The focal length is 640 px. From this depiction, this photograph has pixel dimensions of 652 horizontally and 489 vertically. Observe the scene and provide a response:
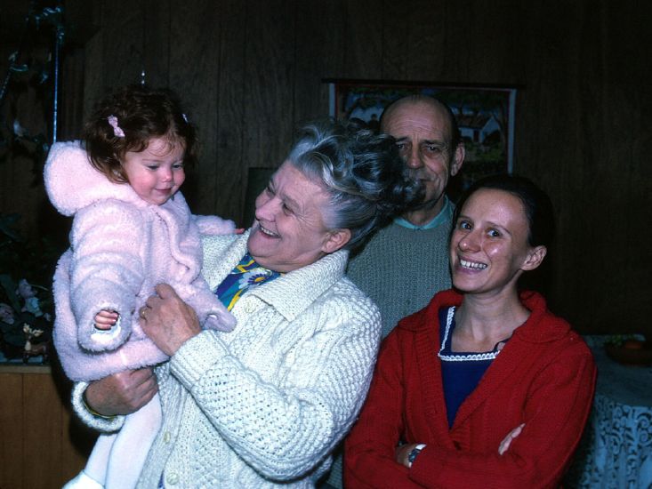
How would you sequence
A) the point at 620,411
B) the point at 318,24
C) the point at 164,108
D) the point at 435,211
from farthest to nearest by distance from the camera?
the point at 318,24
the point at 620,411
the point at 435,211
the point at 164,108

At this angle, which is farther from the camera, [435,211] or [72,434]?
[72,434]

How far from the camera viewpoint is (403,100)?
84.2 inches

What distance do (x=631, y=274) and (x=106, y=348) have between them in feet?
11.8

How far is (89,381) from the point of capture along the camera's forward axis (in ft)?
5.11

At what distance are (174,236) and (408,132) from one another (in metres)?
0.86

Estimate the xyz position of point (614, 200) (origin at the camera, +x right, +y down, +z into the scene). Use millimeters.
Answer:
(1816, -277, 4043)

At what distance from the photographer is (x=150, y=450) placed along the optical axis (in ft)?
5.13

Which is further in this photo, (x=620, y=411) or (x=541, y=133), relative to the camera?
(x=541, y=133)

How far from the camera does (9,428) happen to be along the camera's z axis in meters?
2.58

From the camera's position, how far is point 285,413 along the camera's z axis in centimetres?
131

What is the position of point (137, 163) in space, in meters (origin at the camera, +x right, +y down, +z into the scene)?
(-0.46, -0.20, 1.56)

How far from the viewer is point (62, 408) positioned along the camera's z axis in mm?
2607

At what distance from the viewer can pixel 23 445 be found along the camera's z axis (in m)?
2.60

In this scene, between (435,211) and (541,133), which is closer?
(435,211)

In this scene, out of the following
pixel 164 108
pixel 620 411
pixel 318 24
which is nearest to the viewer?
pixel 164 108

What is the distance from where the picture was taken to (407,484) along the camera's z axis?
1531mm

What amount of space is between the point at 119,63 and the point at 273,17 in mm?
874

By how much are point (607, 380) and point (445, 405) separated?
1545 millimetres

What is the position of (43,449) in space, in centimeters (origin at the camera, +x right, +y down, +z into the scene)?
(-115, 83, 261)

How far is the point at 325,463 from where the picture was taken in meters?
1.62

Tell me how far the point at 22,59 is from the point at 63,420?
1.93 meters

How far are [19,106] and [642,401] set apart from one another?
10.9 feet
